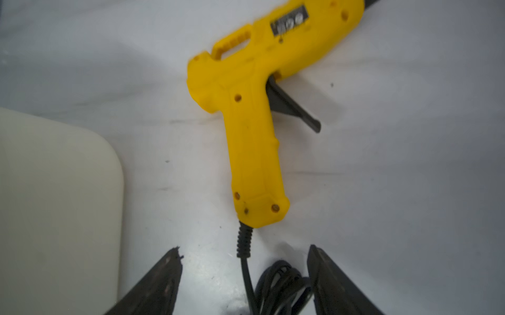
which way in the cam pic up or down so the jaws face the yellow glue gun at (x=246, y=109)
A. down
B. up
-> B. up
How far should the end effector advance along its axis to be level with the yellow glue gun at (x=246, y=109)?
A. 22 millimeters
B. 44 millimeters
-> B. 44 millimeters
